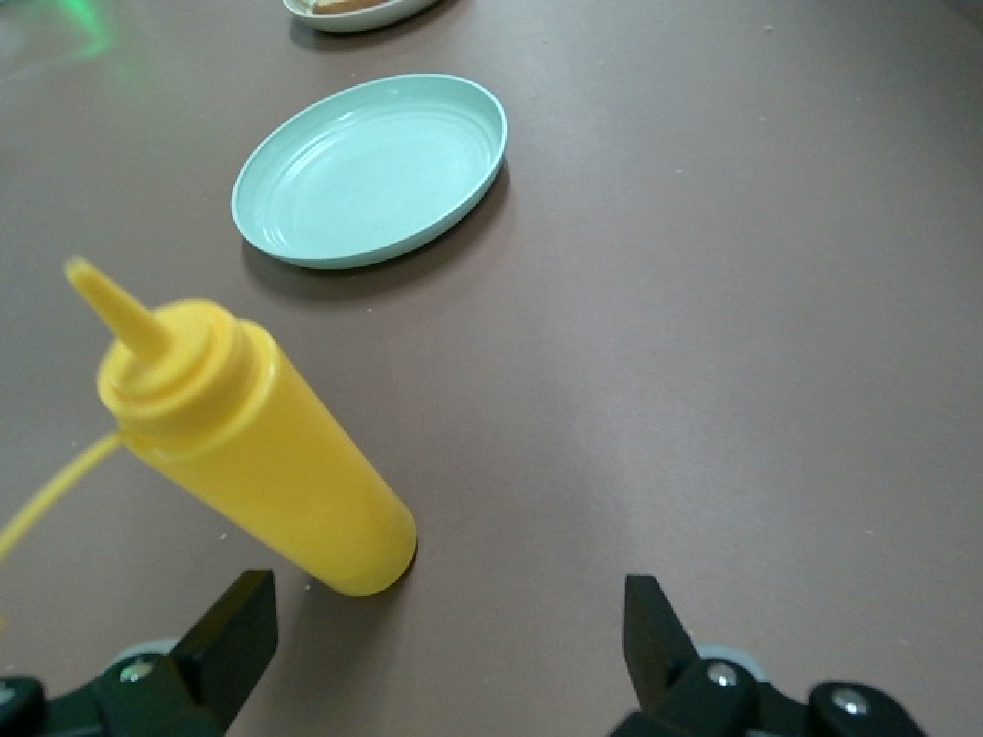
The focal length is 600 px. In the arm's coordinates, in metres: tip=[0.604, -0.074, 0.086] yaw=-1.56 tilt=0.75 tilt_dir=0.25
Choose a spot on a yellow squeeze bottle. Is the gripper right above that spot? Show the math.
Yellow squeeze bottle: at (209, 403)
Where the gripper would land: (515, 645)
Error right in the image: about -0.050 m
Error up in the image: about 0.035 m
Image right, in the arm's axes = (cos(yaw), sin(yaw)) = (cos(-1.56), sin(-1.56)) = (0.011, -1.000)
Image up, in the arm's axes = (-sin(yaw), cos(yaw)) = (1.000, 0.011)
Move = error right * image right + error up * image up = -0.050 * (0.011, -1.000) + 0.035 * (1.000, 0.011) = (0.034, 0.050) m
Target = tip + move = (0.604, -0.074) + (0.034, 0.050) = (0.638, -0.024) m
Length of the move = sqrt(0.034^2 + 0.050^2) = 0.060 m
Lined up (within 0.02 m)? 0.060 >= 0.02, so no
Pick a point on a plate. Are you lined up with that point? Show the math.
Plate: at (374, 169)
Where the gripper would land: (515, 645)
Error right in the image: about -0.094 m
Error up in the image: about 0.322 m
Image right, in the arm's axes = (cos(yaw), sin(yaw)) = (cos(-1.56), sin(-1.56)) = (0.011, -1.000)
Image up, in the arm's axes = (-sin(yaw), cos(yaw)) = (1.000, 0.011)
Move = error right * image right + error up * image up = -0.094 * (0.011, -1.000) + 0.322 * (1.000, 0.011) = (0.321, 0.098) m
Target = tip + move = (0.604, -0.074) + (0.321, 0.098) = (0.925, 0.024) m
Length of the move = sqrt(0.321^2 + 0.098^2) = 0.336 m
Lined up (within 0.02 m)? 0.336 >= 0.02, so no
